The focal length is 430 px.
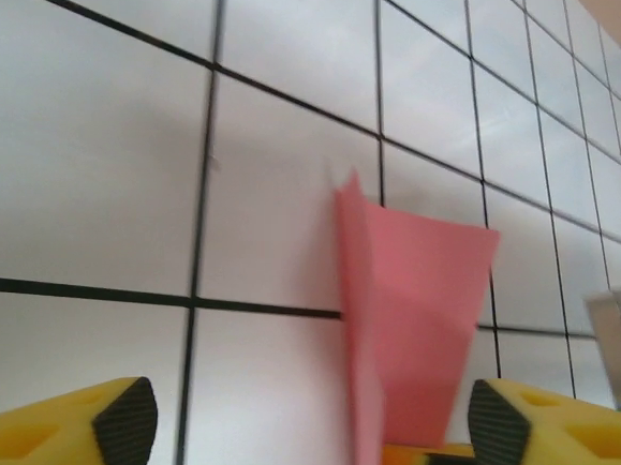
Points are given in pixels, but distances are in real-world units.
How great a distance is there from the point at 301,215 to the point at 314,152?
3.4cm

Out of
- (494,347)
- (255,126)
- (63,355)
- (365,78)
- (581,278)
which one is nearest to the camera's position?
(63,355)

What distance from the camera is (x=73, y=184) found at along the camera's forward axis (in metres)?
0.138

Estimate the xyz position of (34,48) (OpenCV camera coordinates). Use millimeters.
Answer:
(-92, -61, 140)

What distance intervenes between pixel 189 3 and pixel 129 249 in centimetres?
11.0

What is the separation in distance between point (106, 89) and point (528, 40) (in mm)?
390

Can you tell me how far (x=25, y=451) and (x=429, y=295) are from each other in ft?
0.594

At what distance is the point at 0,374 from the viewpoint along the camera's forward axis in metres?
0.116

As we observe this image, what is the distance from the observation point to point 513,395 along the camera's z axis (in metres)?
0.079

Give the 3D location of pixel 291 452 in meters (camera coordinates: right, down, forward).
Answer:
(-0.008, 0.087, 0.165)

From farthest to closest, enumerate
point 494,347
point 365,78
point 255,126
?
point 494,347 → point 365,78 → point 255,126

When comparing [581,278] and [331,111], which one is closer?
[331,111]

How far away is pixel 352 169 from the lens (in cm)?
21.9

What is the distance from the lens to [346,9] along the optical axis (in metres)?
0.244

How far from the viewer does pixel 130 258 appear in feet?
0.474

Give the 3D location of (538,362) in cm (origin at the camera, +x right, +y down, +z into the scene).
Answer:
(15.8, 9.0, 29.1)

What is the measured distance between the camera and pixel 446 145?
27.7 cm

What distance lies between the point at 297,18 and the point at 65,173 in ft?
0.464

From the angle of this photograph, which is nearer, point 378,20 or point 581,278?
point 378,20

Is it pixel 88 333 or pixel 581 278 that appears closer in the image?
pixel 88 333

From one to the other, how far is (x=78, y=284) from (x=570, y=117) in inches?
18.05

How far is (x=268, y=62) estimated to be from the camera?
20.1cm

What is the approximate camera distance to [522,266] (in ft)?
1.001
